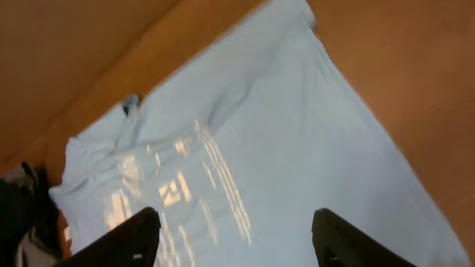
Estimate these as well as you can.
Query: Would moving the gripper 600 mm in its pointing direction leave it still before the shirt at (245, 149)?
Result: no
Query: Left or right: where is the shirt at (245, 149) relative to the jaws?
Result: right
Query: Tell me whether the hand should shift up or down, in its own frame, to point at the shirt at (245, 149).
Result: down
